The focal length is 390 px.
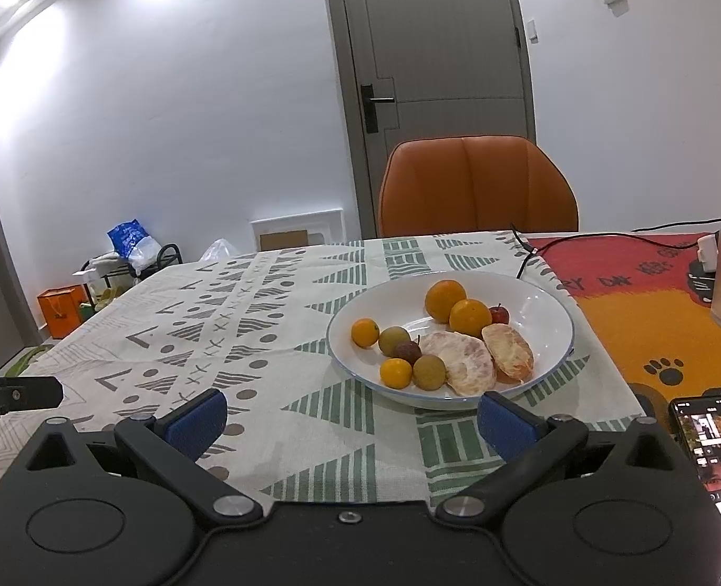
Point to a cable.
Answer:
[528,257]

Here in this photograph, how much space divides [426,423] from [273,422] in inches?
4.58

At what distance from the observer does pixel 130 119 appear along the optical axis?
5.633 ft

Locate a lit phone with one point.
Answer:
(712, 436)

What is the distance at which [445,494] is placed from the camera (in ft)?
0.672

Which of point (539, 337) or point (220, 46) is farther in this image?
point (220, 46)

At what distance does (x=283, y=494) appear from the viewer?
21.9 cm

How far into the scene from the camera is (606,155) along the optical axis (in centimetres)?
105.4

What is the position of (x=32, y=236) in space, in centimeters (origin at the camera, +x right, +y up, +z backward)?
(-230.3, 40.9, -202.3)

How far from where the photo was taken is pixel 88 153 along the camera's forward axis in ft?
5.882

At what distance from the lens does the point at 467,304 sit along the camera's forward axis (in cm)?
33.9

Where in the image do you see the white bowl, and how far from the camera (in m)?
(544,305), 0.329 m

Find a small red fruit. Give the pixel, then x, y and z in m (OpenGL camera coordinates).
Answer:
(500, 315), at (0.129, -0.021, -0.347)

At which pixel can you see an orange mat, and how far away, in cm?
[655, 331], 32.1 cm

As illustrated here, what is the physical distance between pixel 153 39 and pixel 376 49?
117.4cm

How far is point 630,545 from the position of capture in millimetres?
38

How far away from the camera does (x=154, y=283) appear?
643 millimetres

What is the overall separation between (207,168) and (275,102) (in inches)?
19.13

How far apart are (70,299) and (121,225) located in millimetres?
706

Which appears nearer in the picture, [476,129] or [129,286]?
[476,129]

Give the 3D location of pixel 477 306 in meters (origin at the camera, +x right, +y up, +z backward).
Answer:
(0.104, -0.011, -0.336)

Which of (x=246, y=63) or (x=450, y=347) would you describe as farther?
(x=246, y=63)
